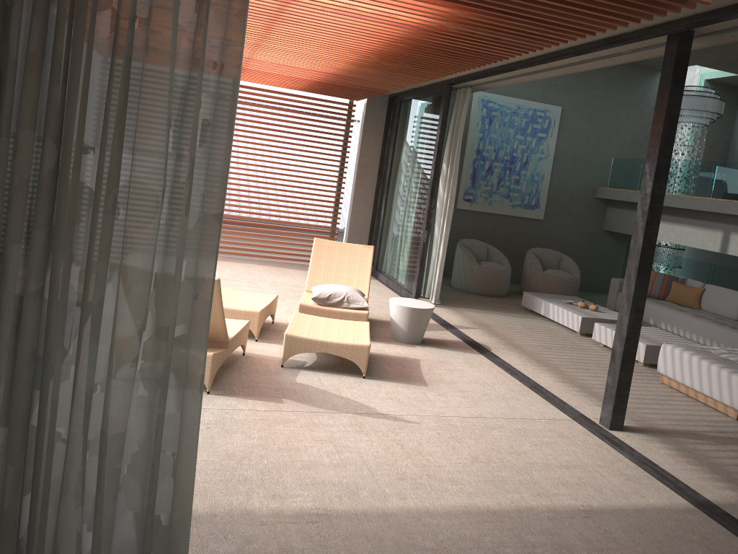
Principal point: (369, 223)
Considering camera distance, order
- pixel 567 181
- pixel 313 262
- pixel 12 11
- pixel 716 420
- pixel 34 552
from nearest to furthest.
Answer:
1. pixel 12 11
2. pixel 34 552
3. pixel 716 420
4. pixel 313 262
5. pixel 567 181

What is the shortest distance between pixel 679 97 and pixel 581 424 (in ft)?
8.21

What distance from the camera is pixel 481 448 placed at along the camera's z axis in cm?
411

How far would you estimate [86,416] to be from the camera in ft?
6.03

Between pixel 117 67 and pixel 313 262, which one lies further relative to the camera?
pixel 313 262

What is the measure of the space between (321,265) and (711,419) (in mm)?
4023

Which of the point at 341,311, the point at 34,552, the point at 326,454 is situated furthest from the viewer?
the point at 341,311

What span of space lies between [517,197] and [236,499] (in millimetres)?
9117

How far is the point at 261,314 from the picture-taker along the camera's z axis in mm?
5724

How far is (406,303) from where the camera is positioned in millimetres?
6481

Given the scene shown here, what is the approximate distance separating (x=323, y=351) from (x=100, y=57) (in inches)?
142

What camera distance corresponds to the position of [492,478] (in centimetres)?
370

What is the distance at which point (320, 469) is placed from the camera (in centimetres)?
351

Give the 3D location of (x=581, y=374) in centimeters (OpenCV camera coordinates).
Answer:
(205, 145, 616)

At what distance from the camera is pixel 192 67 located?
5.94 ft

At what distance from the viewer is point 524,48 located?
16.5 feet

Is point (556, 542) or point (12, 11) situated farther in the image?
point (556, 542)

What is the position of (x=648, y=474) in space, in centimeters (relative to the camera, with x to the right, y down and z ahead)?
(179, 160, 407)

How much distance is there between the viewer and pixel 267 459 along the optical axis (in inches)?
139

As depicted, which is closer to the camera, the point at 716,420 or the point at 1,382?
the point at 1,382

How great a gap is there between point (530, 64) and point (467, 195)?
16.3ft

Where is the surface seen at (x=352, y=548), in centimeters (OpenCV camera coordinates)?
(-7, 144, 282)

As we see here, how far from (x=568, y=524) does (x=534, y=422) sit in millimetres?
1439
